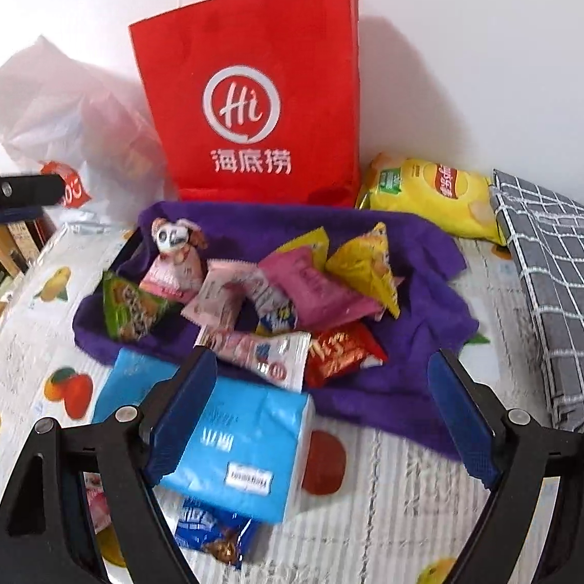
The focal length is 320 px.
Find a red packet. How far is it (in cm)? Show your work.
Location: (342, 354)
Edges: (330, 330), (346, 373)
Apparent size = √((346 - 330)² + (373 - 330)²) = 46 px
Physical size ≈ 3.6 cm
Distance from the camera = focal length · physical size / apparent size = 320 · 3.6 / 46 = 25.0 cm
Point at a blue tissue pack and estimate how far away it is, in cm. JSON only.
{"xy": [239, 446], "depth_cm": 15.8}
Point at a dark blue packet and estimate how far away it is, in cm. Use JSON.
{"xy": [209, 527], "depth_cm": 14.9}
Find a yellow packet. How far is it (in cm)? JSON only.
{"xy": [367, 267], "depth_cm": 23.1}
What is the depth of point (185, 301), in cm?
29.7
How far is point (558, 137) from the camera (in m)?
0.340
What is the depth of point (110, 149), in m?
0.306
